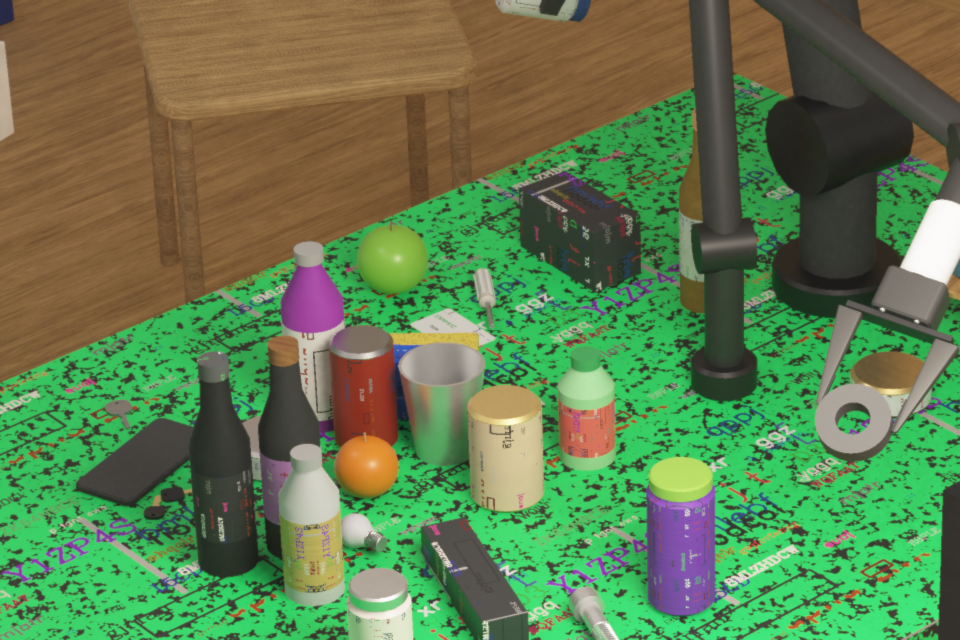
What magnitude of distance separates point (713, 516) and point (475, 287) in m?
0.67

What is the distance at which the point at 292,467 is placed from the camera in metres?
3.65

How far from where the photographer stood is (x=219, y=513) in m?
3.71

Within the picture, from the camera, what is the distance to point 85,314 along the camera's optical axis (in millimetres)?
5561

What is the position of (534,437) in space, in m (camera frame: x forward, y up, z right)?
(3.803, -0.117, 0.054)

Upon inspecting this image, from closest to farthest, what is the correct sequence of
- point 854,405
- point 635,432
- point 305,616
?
point 854,405
point 305,616
point 635,432

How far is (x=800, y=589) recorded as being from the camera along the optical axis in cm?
370.2

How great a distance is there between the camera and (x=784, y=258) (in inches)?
165.20

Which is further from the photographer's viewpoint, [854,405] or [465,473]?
[465,473]

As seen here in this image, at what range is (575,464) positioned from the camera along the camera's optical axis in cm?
390.0

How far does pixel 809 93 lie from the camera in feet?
13.34

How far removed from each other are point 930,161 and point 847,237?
1787 mm

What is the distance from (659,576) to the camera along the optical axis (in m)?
3.65

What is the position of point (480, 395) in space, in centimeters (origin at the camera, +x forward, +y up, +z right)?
(382.2, -7.5, 0.1)

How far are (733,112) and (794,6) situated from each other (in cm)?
20.3

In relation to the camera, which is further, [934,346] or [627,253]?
[627,253]

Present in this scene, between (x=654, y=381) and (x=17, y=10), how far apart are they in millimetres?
2665
